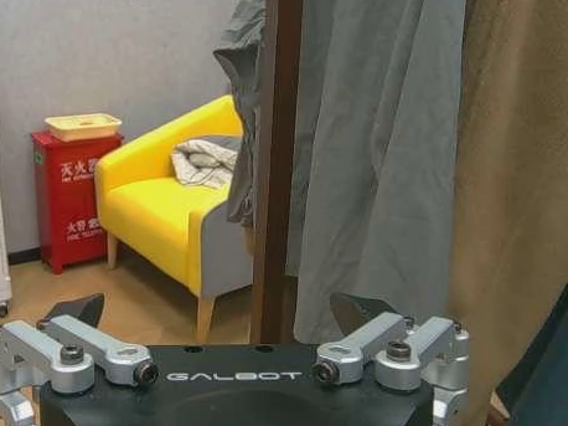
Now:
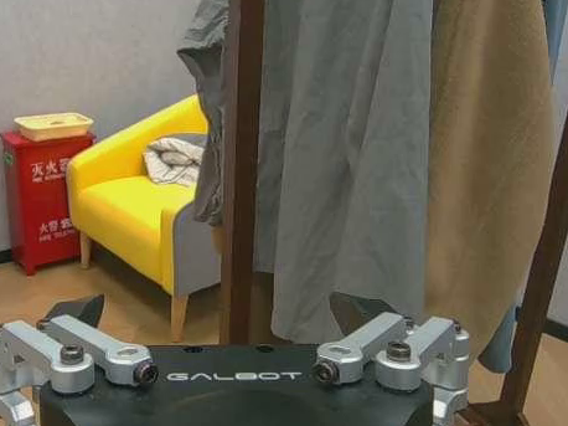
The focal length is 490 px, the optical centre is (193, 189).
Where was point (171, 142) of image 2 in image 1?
[199, 144]
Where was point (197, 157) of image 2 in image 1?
[226, 159]
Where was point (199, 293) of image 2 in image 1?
[227, 295]
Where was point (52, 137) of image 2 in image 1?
[81, 137]
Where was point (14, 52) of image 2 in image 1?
[45, 54]
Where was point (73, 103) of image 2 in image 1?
[103, 104]
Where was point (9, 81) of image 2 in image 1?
[40, 82]
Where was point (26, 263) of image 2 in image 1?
[54, 262]
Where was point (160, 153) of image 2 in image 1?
[188, 155]
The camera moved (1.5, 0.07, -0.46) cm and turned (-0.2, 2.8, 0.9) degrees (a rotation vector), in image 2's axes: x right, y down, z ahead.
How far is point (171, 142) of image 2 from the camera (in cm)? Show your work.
Same point in image 1: (199, 144)
Lens distortion: small
Without the rotation = (199, 144) rotated by (0.2, -2.8, -0.9) degrees = (174, 142)
Parallax in x = 174 - 171 = 3 px, too small to triangulate
Estimated depth: about 204.1 cm
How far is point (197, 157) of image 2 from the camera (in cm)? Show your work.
Same point in image 1: (226, 159)
Lens distortion: small
Without the rotation = (226, 159) rotated by (0.2, -2.8, -0.9) degrees = (202, 157)
Parallax in x = 202 - 197 = 5 px, too small to triangulate
Estimated depth: about 196.7 cm
